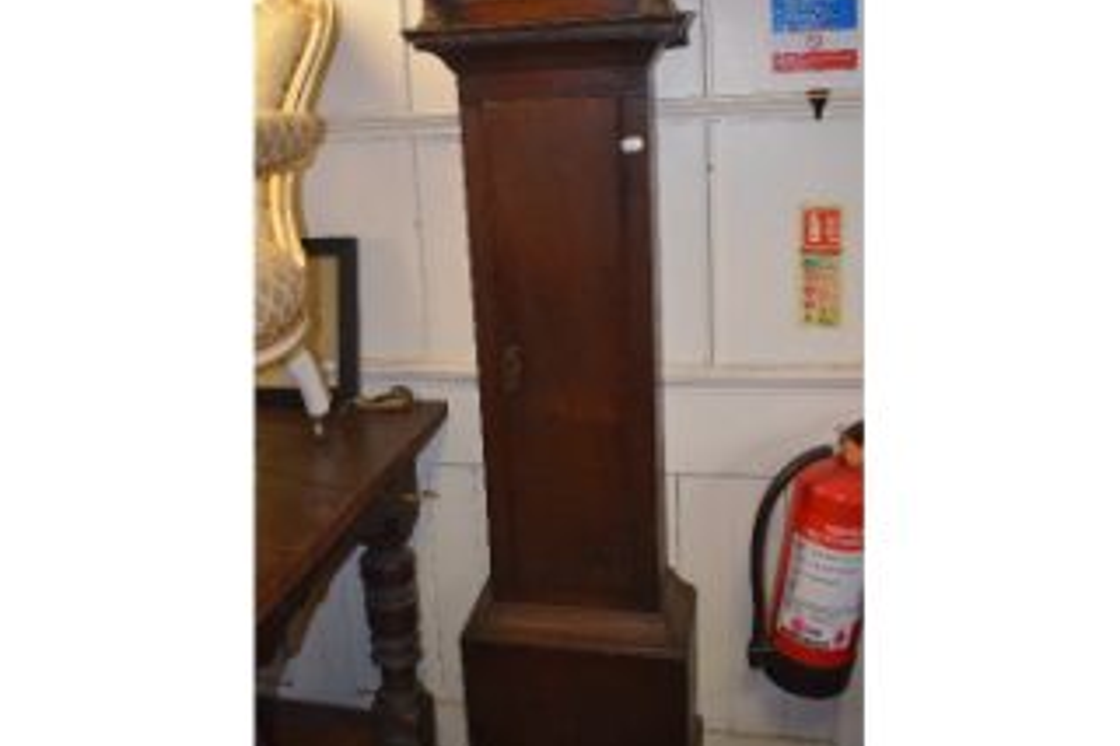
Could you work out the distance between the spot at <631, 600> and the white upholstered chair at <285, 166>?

0.96 m

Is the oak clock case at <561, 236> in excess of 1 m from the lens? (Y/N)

Y

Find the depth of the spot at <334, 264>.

1.96 m

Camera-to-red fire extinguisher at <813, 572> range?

1.74 m

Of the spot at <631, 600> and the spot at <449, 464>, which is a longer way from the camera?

the spot at <449, 464>

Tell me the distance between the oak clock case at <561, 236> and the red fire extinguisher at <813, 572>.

0.75 m

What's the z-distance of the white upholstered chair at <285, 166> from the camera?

1.73 m

